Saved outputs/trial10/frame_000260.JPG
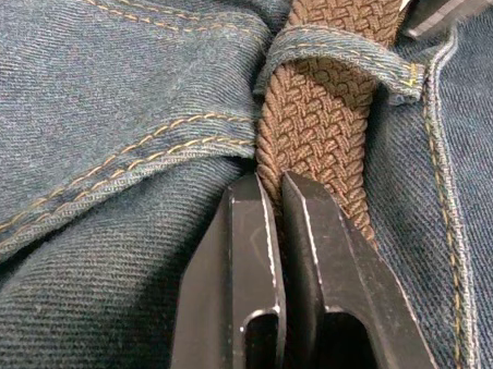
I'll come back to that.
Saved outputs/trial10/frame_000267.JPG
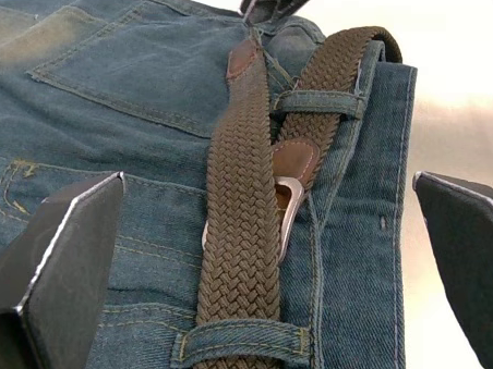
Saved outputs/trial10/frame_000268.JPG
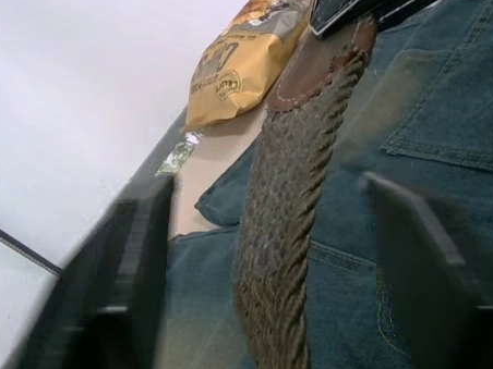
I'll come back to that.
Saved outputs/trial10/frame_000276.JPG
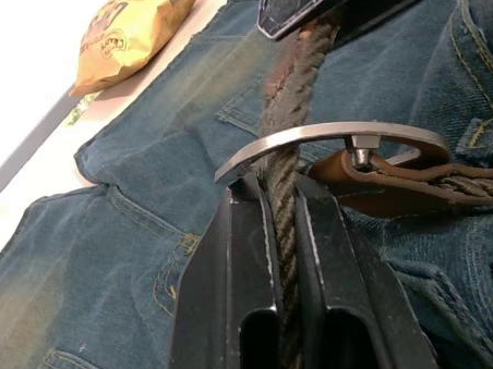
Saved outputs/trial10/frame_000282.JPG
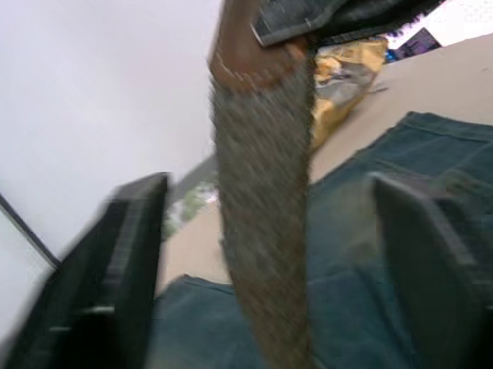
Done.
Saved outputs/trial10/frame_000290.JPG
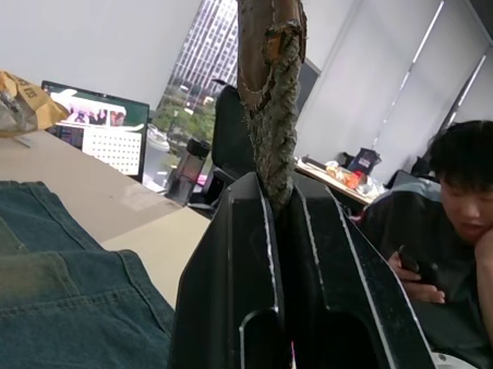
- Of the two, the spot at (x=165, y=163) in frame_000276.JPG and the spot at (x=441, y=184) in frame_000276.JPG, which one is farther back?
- The farther one is the spot at (x=165, y=163) in frame_000276.JPG.
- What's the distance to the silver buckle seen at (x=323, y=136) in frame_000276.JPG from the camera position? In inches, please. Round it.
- Its depth is about 3 inches.
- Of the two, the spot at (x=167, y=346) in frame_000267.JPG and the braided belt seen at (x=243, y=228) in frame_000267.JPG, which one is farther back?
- The braided belt seen at (x=243, y=228) in frame_000267.JPG is further.
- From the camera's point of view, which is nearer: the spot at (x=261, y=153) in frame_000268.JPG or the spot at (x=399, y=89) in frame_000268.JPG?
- Should be the spot at (x=261, y=153) in frame_000268.JPG.
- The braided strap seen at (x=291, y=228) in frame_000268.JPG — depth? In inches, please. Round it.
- It's 3 inches away.
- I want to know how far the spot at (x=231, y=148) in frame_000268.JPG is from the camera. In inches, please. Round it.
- The depth is 21 inches.
